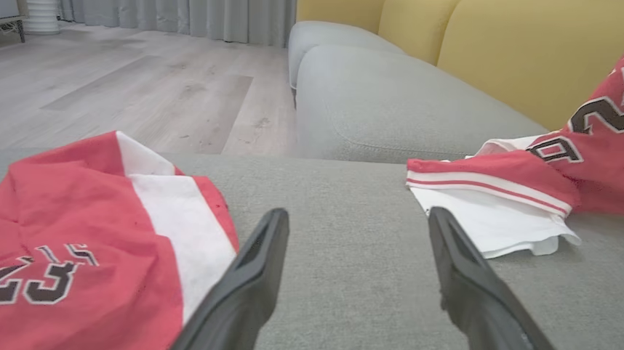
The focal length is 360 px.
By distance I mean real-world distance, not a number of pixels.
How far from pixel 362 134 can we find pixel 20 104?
1512 mm

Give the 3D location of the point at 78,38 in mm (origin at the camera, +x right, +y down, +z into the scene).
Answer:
(-1642, -967, 2722)

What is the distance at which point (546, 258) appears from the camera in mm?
261

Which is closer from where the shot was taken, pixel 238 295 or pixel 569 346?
pixel 238 295

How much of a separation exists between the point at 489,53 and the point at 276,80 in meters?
1.412

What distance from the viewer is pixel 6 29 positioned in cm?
251.1

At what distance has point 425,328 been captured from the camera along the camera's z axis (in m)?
0.197

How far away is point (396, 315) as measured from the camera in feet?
0.670

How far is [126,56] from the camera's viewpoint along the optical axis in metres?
2.411

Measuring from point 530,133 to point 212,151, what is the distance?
0.985m

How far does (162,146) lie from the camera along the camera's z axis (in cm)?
128.0

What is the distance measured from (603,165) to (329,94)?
0.582 m

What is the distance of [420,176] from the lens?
1.166ft

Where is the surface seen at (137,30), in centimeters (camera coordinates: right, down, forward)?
(-152.4, -128.1, 336.4)

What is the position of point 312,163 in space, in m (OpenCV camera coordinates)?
(0.002, -0.013, 0.411)

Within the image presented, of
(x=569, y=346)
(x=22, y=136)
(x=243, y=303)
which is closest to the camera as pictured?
(x=243, y=303)

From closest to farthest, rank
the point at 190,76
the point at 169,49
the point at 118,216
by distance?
the point at 118,216 < the point at 190,76 < the point at 169,49

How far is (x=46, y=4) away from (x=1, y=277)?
10.489ft

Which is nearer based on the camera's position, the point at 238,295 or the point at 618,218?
the point at 238,295

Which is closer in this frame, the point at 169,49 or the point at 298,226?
the point at 298,226

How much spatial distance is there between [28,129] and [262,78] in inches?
51.10

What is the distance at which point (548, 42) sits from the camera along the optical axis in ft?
2.849

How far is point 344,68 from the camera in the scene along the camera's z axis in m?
1.007
